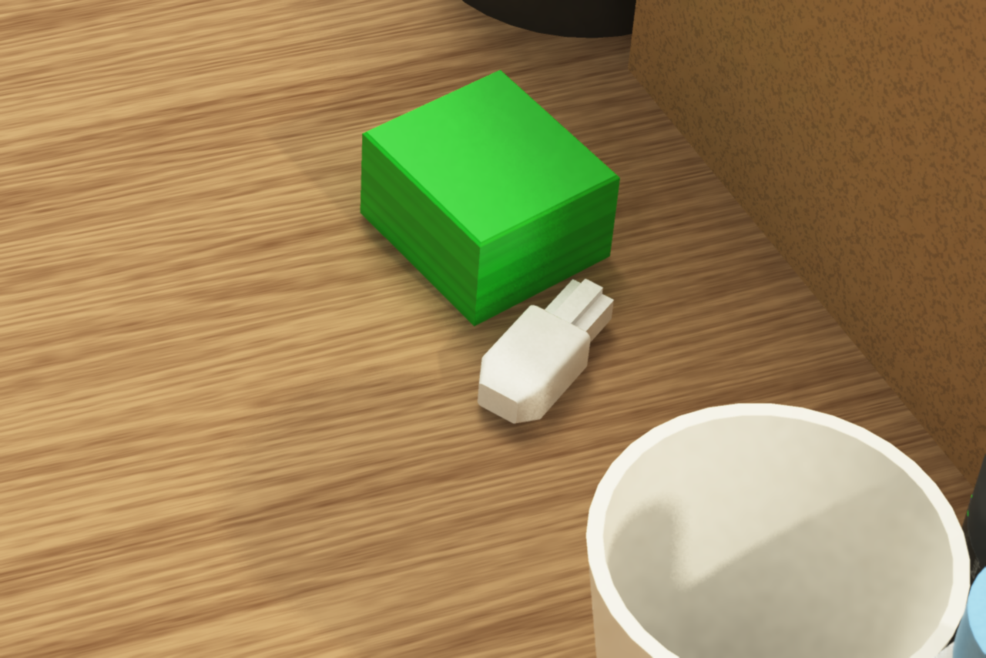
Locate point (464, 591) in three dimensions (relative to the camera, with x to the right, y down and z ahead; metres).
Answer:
(-0.006, 0.057, 0.549)

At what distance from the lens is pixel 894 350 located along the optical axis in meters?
0.591

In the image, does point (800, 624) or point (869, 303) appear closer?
point (800, 624)

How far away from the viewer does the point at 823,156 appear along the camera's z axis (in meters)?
0.593

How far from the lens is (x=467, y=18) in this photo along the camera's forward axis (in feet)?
2.241

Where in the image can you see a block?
[487,196]

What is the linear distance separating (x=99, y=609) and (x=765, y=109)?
0.202 metres

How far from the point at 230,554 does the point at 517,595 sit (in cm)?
6.4

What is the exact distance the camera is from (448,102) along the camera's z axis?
0.616m

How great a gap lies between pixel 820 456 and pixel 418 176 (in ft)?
0.490

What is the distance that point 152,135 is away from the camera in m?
0.644

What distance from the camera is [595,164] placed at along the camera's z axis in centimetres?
60.4

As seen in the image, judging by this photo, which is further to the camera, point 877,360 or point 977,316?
point 877,360

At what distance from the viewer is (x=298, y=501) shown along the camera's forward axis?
1.851ft

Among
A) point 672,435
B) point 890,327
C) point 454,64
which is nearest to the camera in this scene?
point 672,435

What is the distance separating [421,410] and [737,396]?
0.246 feet

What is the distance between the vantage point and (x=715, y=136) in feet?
2.097

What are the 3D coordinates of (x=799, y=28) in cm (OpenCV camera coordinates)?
(7.1, -7.0, 58.5)
